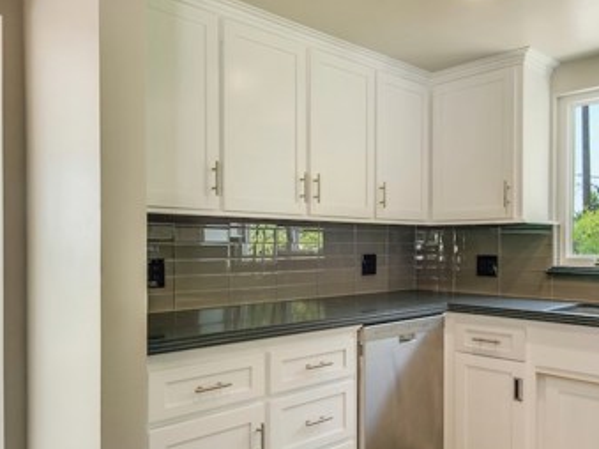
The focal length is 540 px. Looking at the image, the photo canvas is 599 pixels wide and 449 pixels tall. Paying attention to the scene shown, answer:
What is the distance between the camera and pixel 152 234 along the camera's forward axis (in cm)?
230

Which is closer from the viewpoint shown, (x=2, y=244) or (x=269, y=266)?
(x=2, y=244)

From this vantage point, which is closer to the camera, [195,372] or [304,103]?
[195,372]

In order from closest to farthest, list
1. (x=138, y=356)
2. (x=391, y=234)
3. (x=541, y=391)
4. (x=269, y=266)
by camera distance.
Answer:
(x=138, y=356) → (x=541, y=391) → (x=269, y=266) → (x=391, y=234)

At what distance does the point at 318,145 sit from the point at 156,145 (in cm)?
85

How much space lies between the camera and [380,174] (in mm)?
2859

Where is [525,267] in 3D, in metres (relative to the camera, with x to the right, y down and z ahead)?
(1.28, 0.25, 3.01)

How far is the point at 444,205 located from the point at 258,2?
58.9 inches

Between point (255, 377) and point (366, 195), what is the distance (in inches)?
49.8

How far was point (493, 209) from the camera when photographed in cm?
284

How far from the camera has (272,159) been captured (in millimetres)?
2359

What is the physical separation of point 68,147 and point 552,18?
2.05 metres

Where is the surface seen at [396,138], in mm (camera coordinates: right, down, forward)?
(529, -455, 2965)

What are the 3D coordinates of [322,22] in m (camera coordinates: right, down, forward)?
(0.10, -0.88, 2.46)

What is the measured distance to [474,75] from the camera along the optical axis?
2.98 metres

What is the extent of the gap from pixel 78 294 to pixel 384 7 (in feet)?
5.44

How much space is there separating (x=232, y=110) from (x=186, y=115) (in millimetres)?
219

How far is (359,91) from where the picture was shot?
9.10 feet

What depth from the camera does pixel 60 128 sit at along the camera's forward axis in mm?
1680

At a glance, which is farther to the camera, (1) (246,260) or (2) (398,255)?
(2) (398,255)

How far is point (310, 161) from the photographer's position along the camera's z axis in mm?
2517

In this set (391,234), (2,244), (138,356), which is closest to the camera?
(138,356)

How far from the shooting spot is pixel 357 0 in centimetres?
224
